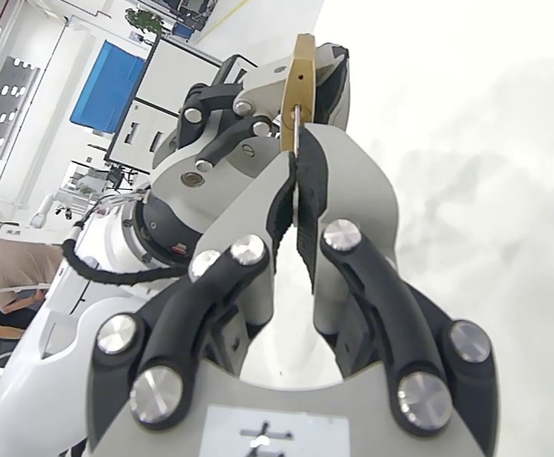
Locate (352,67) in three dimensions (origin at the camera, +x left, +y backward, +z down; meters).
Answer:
(-0.088, -0.378, -0.176)

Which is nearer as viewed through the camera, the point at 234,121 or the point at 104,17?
the point at 234,121

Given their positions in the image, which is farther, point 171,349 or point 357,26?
point 357,26

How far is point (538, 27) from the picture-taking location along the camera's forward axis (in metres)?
0.203

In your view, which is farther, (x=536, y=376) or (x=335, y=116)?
(x=536, y=376)

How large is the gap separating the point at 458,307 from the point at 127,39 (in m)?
6.649

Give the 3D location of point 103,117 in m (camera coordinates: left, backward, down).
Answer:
(0.929, -1.873, -0.588)

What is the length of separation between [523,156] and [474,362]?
18.4 cm

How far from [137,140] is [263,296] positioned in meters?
2.050

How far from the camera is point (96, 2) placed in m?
5.169

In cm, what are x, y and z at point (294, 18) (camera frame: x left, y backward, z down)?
(-16.2, -254.9, -160.5)

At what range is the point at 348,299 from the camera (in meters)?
0.088

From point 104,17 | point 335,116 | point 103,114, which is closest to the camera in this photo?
point 335,116

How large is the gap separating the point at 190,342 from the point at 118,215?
0.177m

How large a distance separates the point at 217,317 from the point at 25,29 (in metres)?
7.034

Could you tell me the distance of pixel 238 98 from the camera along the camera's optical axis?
15.4cm

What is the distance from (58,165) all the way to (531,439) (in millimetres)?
6730

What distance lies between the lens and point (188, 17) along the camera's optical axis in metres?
5.028

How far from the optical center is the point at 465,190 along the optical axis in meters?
0.236

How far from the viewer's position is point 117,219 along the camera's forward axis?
229 millimetres

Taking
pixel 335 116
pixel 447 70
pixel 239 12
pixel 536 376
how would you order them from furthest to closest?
pixel 239 12
pixel 447 70
pixel 536 376
pixel 335 116

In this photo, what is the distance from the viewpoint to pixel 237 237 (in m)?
0.095

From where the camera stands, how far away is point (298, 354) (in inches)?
14.51
